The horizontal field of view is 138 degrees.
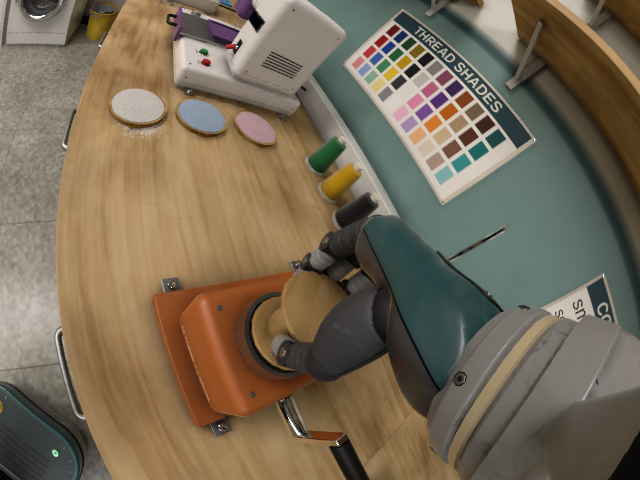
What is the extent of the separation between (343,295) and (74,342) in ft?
0.944

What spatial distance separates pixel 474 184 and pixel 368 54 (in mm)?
543

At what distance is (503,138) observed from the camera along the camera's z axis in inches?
19.39

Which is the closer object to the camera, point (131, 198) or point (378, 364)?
point (131, 198)

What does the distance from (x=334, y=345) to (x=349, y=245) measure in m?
0.070

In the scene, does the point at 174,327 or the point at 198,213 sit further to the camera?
the point at 198,213

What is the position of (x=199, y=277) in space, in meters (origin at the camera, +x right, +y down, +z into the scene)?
(-0.162, 0.051, 0.330)

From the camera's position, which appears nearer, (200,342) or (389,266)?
(389,266)

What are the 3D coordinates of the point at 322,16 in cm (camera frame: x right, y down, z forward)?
(0.6, -49.8, 44.4)

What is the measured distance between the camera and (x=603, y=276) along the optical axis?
0.341 m

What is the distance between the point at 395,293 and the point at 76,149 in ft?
1.491

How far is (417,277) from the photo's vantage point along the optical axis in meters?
0.088

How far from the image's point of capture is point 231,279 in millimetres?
363

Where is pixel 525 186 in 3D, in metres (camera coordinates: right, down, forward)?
(0.472, -0.123, 0.473)

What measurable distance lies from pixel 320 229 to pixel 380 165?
313mm

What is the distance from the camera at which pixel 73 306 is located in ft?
0.645

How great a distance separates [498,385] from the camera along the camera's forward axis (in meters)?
0.046

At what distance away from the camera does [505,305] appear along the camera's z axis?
517 millimetres

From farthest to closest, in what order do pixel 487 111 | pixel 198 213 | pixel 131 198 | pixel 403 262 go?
1. pixel 487 111
2. pixel 198 213
3. pixel 131 198
4. pixel 403 262

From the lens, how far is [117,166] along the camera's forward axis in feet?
1.004

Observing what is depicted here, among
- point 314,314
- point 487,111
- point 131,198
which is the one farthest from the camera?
point 487,111

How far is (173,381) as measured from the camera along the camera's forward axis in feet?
0.787

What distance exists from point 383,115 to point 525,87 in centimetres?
41.7
